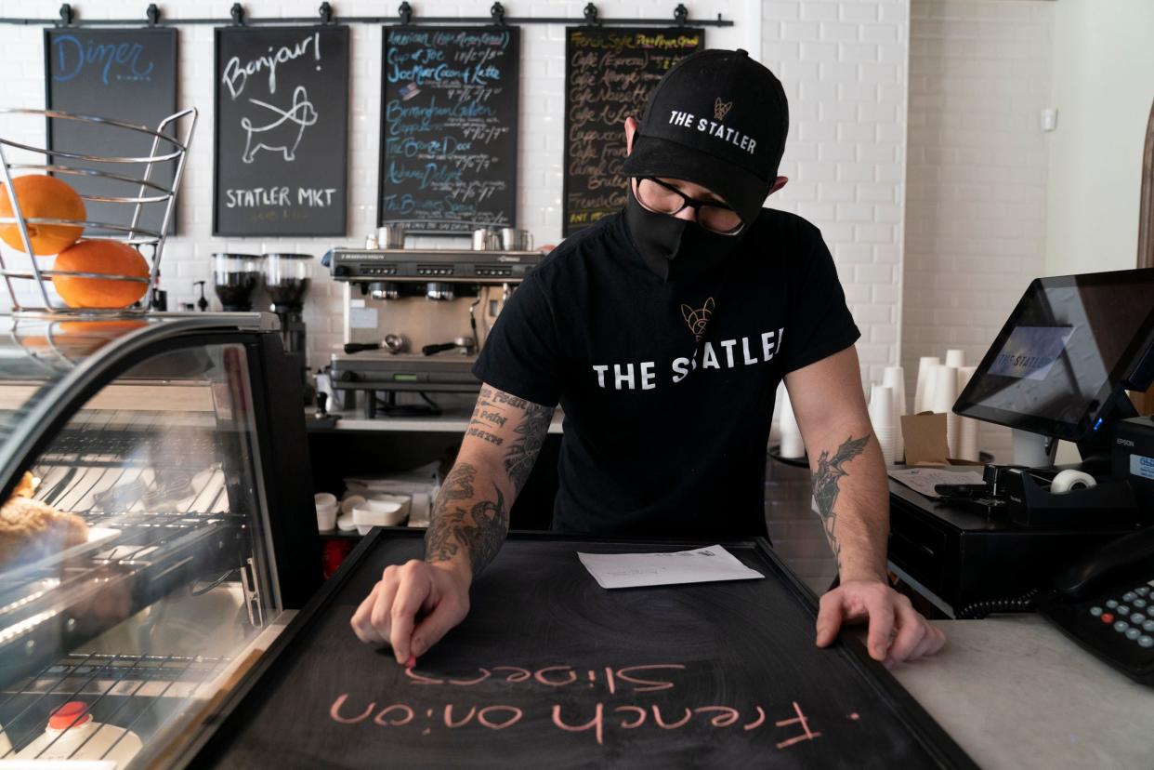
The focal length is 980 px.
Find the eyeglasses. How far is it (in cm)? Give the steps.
Location: (681, 201)
Edge pixels: (634, 184), (742, 226)
Span in the image = √((742 - 634)² + (226 - 184)²) = 116 px
Physical span ≈ 15.0 cm
Distance from the camera = focal length · physical span / span in the image = 980 · 15.0 / 116 = 126.7 cm
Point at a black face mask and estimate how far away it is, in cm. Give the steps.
Location: (675, 244)
Edge pixels: (625, 223), (721, 262)
Span in the image = √((721 - 625)² + (262 - 223)²) = 104 px
Physical span ≈ 13.7 cm
Distance from the camera = focal length · physical span / span in the image = 980 · 13.7 / 104 = 129.1 cm
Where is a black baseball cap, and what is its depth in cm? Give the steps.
Location: (715, 127)
Edge pixels: (642, 113), (785, 143)
Span in the image = √((785 - 642)² + (143 - 113)²) = 146 px
Physical span ≈ 17.8 cm
Distance from the camera = focal length · physical span / span in the image = 980 · 17.8 / 146 = 119.5 cm
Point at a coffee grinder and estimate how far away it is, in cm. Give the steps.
Location: (291, 305)
Edge pixels: (282, 254), (306, 403)
Span in the image = √((306 - 282)² + (403 - 254)²) = 151 px
Physical span ≈ 47.9 cm
Distance from the camera = focal length · physical span / span in the image = 980 · 47.9 / 151 = 310.9 cm
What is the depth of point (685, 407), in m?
1.447
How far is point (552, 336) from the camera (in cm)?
138.0
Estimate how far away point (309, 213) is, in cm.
326.7
